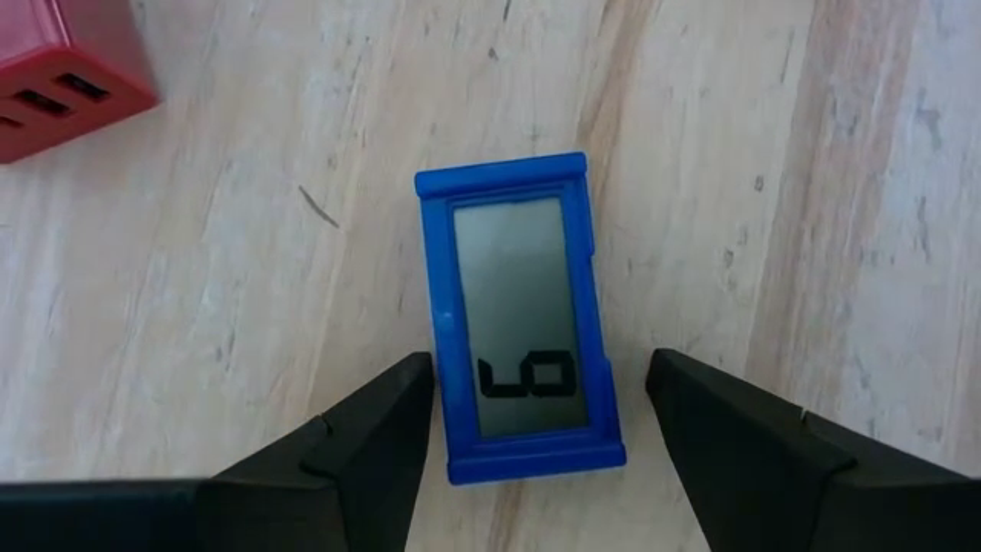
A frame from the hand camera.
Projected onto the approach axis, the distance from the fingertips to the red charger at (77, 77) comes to 0.006 m.
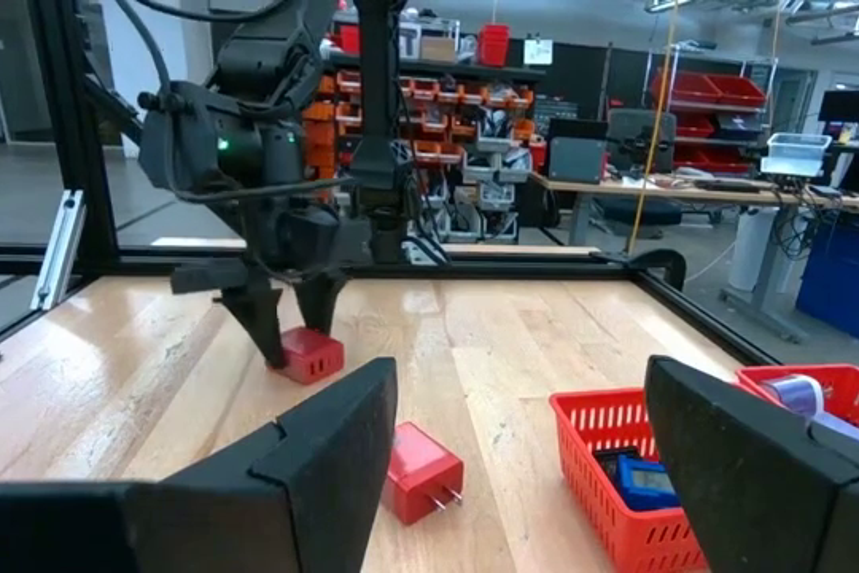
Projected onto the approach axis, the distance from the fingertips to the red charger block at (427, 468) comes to 0.161 m.
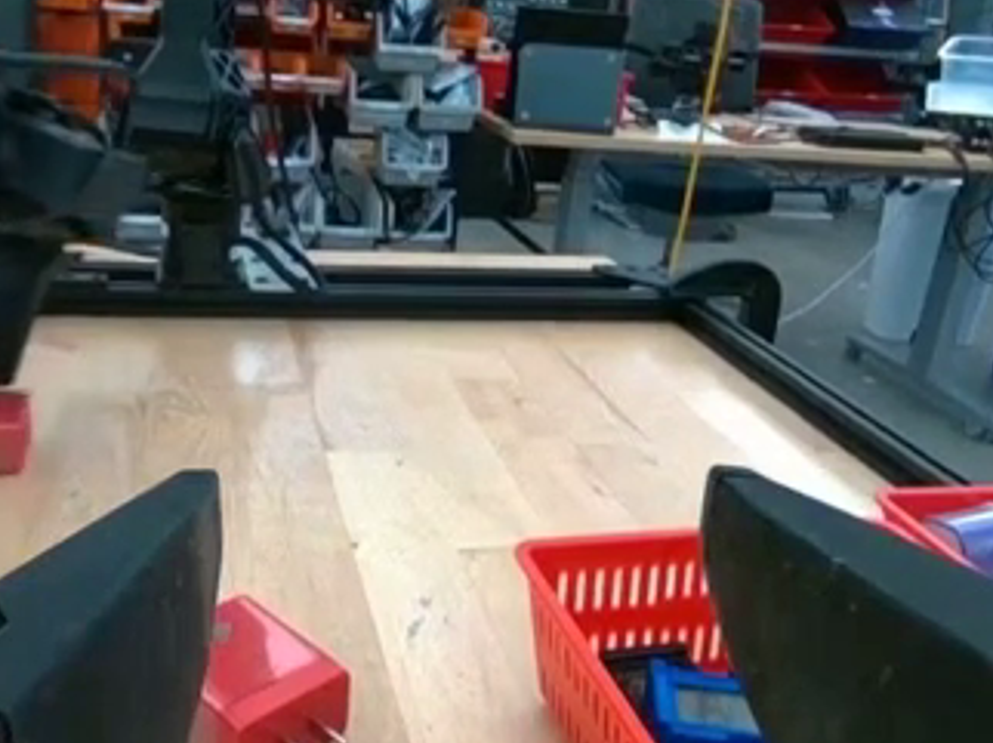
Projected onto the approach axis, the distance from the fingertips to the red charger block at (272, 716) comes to 0.150 m.
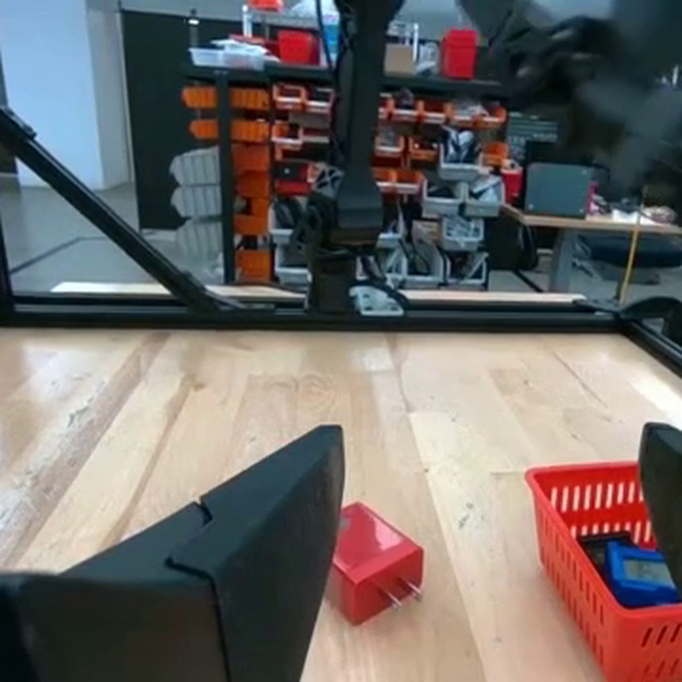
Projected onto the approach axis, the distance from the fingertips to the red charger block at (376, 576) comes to 0.150 m.
